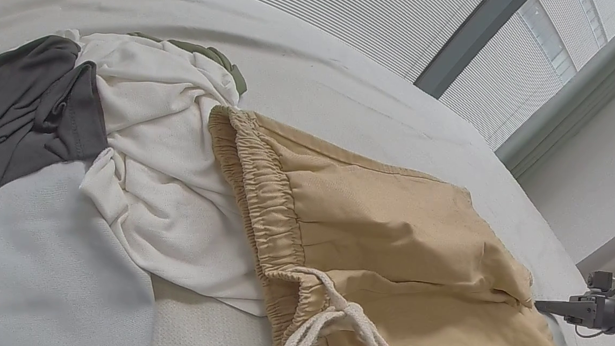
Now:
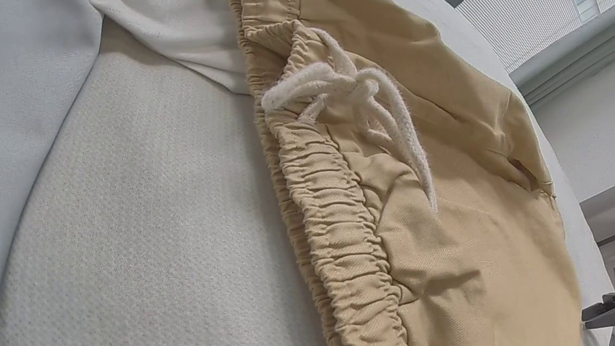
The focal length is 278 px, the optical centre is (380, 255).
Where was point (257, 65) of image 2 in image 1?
[273, 295]
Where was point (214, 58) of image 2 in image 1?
[240, 291]
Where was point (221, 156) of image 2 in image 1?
out of view
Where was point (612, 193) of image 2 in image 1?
[609, 247]
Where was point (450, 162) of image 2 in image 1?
[435, 313]
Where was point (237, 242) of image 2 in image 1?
out of view
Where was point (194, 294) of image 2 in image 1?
out of view
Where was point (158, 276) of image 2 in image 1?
out of view
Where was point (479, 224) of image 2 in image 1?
out of view
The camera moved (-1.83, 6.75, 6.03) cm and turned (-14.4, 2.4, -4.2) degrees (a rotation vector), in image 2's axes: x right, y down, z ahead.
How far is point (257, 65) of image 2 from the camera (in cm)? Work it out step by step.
In image 1: (273, 295)
Lens distortion: too large to triangulate
Depth ≈ 10.5 cm
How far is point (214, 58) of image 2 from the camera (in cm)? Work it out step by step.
In image 1: (240, 291)
Lens distortion: too large to triangulate
Depth ≈ 10.3 cm
